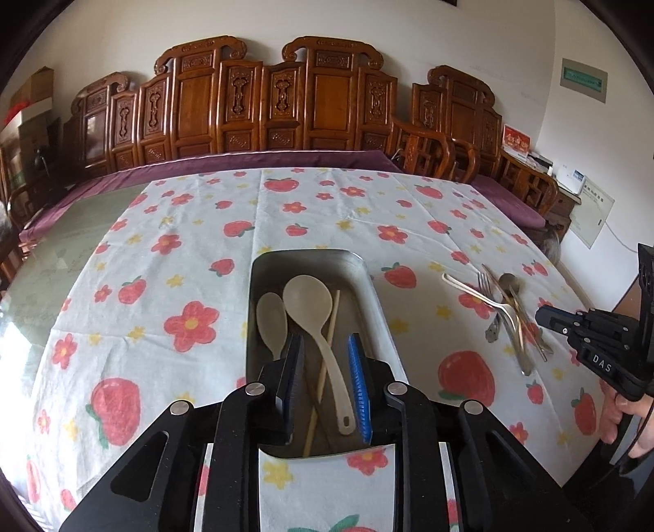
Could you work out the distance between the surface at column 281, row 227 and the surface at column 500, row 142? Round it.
67 inches.
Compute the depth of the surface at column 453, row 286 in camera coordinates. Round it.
13 inches.
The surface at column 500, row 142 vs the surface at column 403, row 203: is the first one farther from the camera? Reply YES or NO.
YES.
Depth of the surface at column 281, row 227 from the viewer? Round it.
16 inches.
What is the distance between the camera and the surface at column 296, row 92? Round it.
39 inches.
